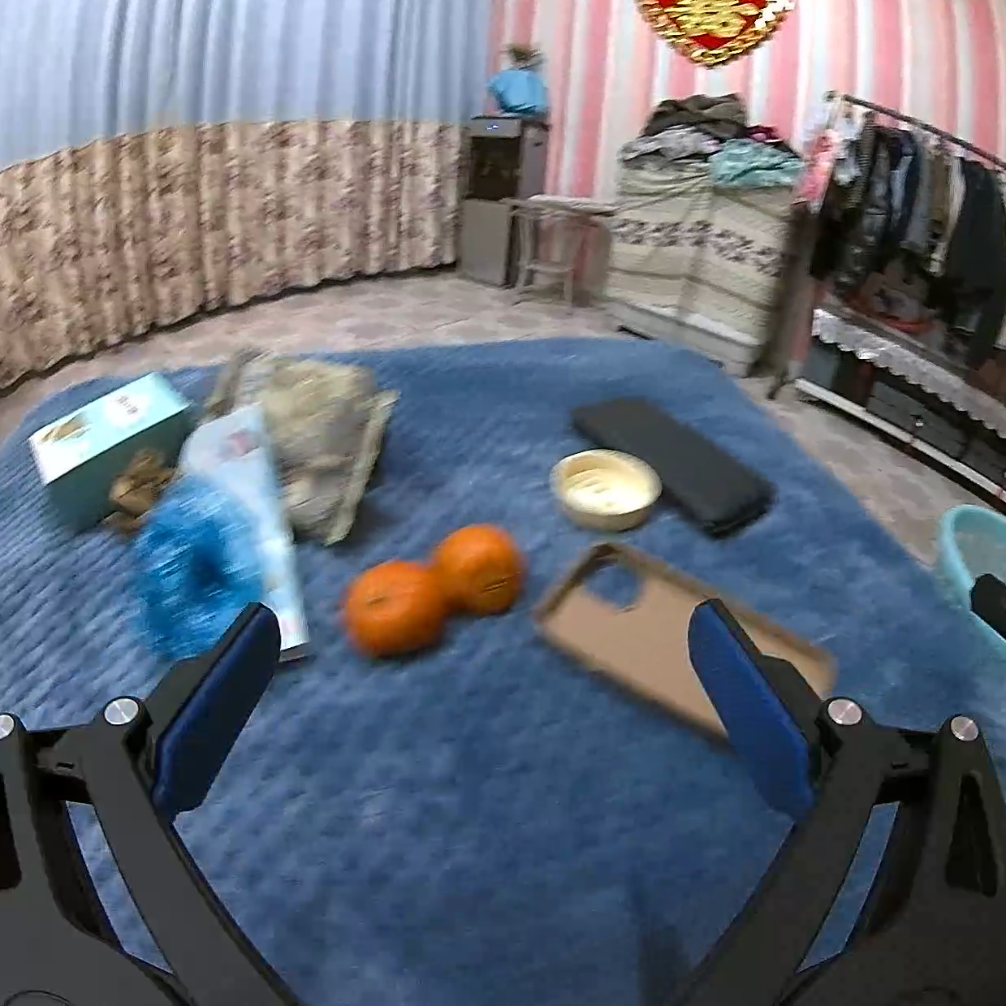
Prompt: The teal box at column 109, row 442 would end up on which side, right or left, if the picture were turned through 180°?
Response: right

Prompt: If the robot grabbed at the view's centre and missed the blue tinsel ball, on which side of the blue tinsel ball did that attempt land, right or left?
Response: right

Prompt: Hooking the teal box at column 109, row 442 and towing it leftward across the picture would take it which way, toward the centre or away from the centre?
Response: away from the centre

